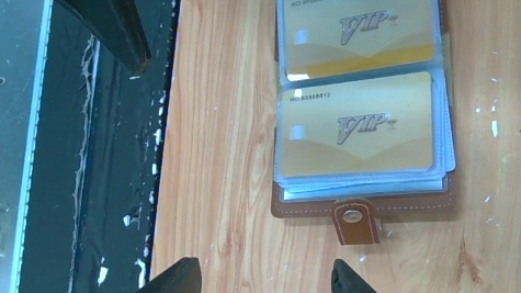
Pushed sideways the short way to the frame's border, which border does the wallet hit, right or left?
Right.
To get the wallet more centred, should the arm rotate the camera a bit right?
Yes.
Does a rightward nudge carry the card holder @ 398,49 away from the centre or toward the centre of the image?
Away from the centre.
